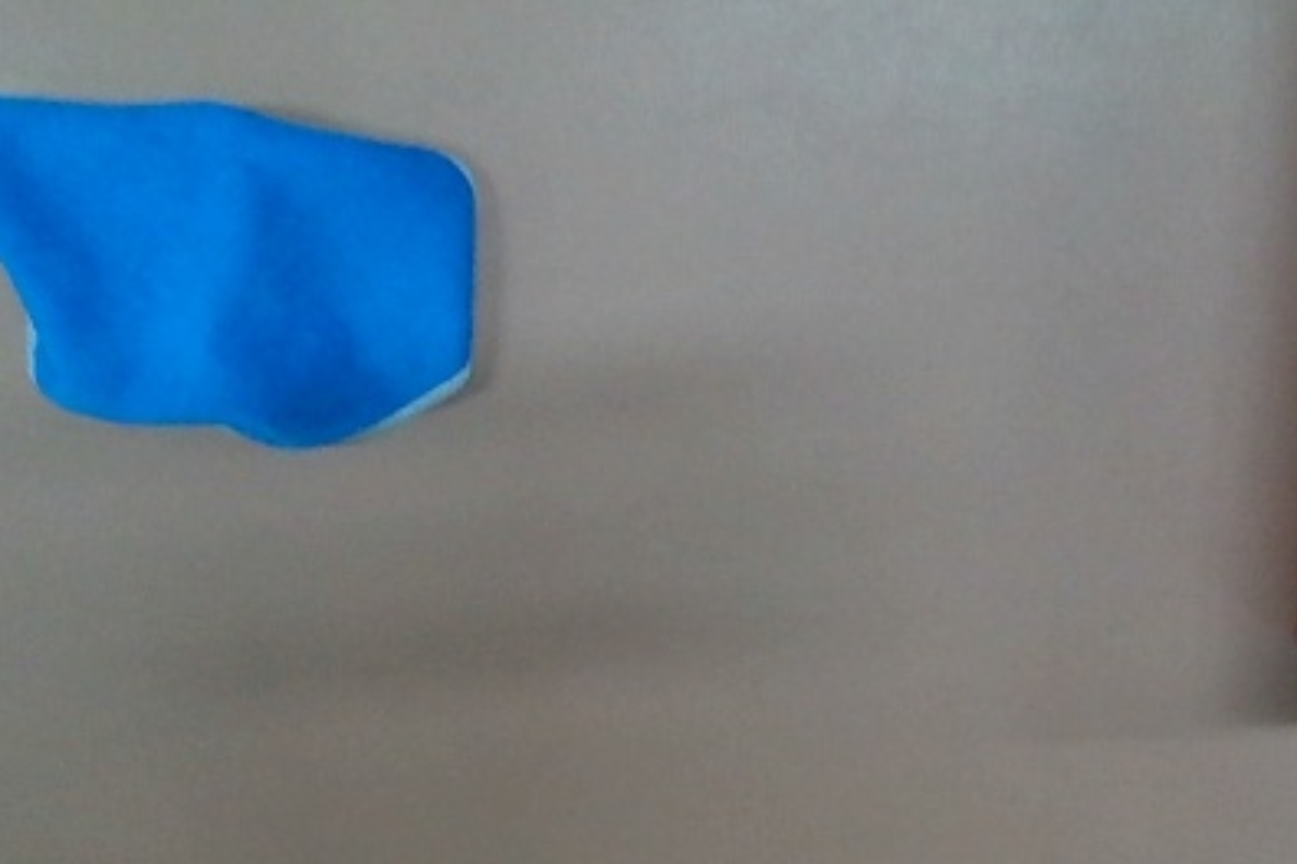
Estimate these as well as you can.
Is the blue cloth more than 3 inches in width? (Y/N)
Y.
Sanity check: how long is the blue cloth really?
7.6 inches.
